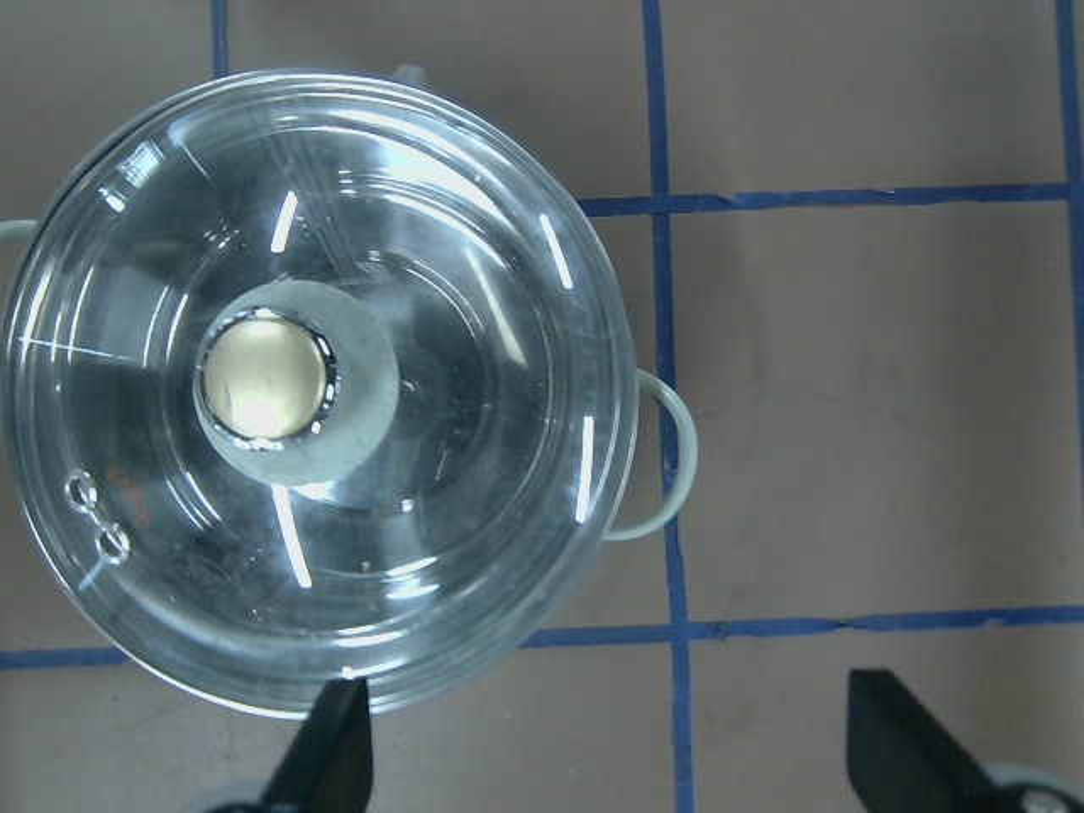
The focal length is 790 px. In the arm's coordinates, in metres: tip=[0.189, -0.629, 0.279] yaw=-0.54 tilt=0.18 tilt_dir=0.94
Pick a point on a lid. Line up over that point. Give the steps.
Lid: pixel (322, 381)
Where the gripper would land: (572, 579)
Error right in the picture ≈ -0.078 m
Error up in the picture ≈ 0.072 m
Picture right, in the arm's axes = (cos(yaw), sin(yaw)) = (cos(-0.54), sin(-0.54)) = (0.858, -0.514)
Picture up, in the arm's axes = (-sin(yaw), cos(yaw)) = (0.514, 0.858)
Move = error right × picture right + error up × picture up = -0.078 × (0.858, -0.514) + 0.072 × (0.514, 0.858) = (-0.030, 0.102) m
New position = tip + move = (0.189, -0.629) + (-0.030, 0.102) = (0.159, -0.527) m
Length of the move = √((-0.030)² + 0.102²) = 0.106 m
Lined up already (within 0.02 m)? 0.106 ≥ 0.02, so no
